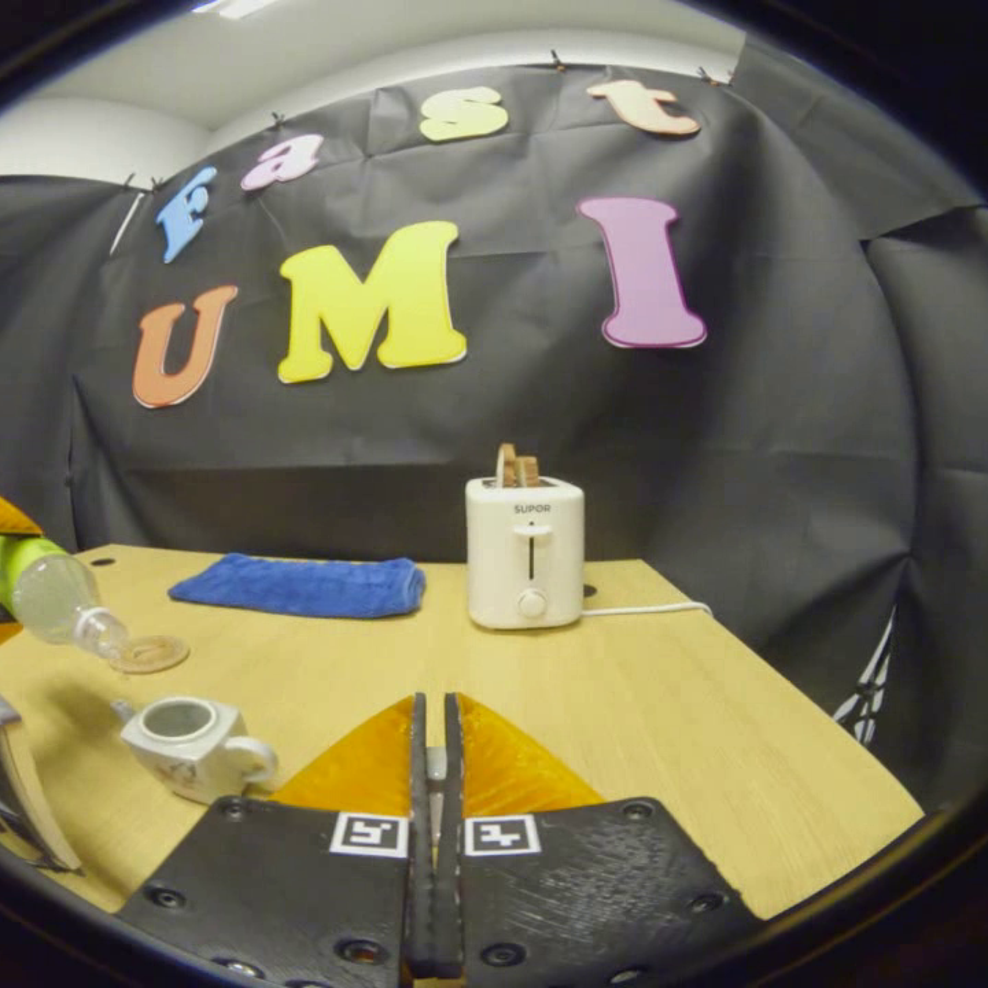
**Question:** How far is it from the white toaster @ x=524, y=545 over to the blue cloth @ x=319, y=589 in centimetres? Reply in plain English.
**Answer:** Approximately 28.6 cm.

